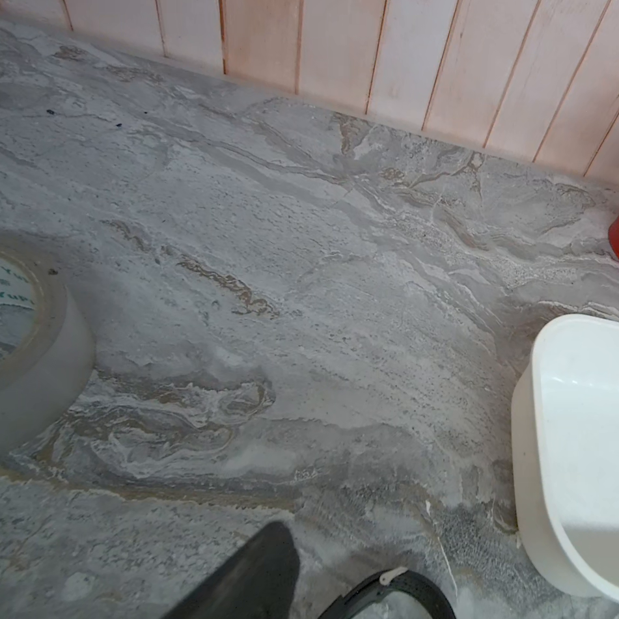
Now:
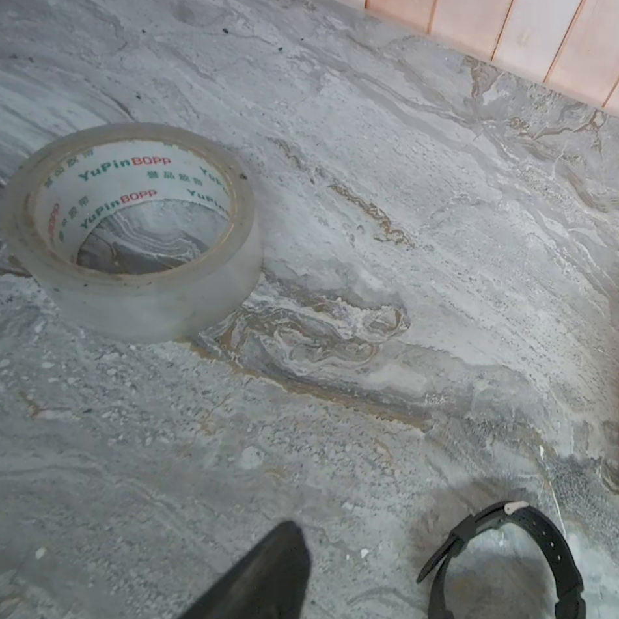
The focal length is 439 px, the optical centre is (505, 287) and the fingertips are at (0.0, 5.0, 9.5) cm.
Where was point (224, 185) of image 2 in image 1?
[31, 283]
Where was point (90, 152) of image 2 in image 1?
out of view
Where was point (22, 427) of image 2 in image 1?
out of view
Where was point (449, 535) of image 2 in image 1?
out of view
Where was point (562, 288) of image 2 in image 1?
[444, 333]
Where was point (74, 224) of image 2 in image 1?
out of view
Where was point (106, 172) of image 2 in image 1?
out of view
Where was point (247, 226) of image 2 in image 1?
[57, 325]
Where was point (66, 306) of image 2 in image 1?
out of view
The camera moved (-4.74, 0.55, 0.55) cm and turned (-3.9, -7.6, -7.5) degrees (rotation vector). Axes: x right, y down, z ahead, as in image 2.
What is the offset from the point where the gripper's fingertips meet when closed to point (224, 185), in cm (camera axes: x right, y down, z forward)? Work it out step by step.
Same point in image 1: (31, 283)
Lens distortion: small
Without the rotation = (31, 283) rotated by (3.9, 7.6, 7.5) degrees = (145, 204)
Shift in x = 145 - 224 = -79 px
Pixels from centre = 145 - 505 = -360 px
Depth = (focal length * move right - pixels from centre * move ahead) / shift = (439 * (-4.74) - (-360) * 0.55) / (-79) = (-2080.86 - (-198)) / (-79) = -1882.86 / (-79) = 23.8 cm
Right of the camera: about -15.2 cm
Down from the camera: about -5.2 cm
From the fingertips = (right, down, depth) - fingertips = (-15.2, -5.2, 23.8) - (0.0, 5.0, 9.5) = (-15.2, -10.2, 14.3) cm
Would closing now pinch that exact spot? no
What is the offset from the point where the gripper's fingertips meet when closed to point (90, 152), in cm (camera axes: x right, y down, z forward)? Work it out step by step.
Same point in image 1: out of view, so can't triangulate
Depth by eye: about 21.2 cm
Right of the camera: about -20.1 cm
Down from the camera: about -6.2 cm
From the fingertips = (right, down, depth) - fingertips = (-20.1, -6.2, 21.2) - (0.0, 5.0, 9.5) = (-20.1, -11.2, 11.7) cm
Would closing now pinch that exact spot? no
